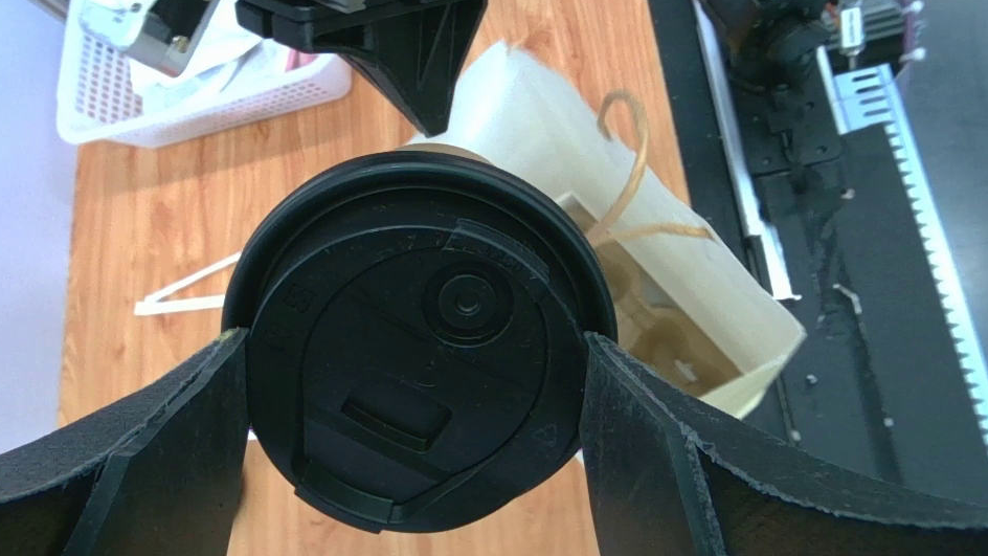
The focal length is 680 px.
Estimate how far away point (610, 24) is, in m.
0.649
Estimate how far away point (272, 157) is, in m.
0.754
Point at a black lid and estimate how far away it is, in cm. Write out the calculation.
Location: (419, 297)
Opposite edges: (373, 156), (476, 519)
Size in the image = sqrt((476 - 373)**2 + (519 - 156)**2) = 377 px
True size ~ 8.2 cm
Distance = focal length * true size / size in the image = 680 * 8.2 / 377 = 14.8 cm
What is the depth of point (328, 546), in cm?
62.0
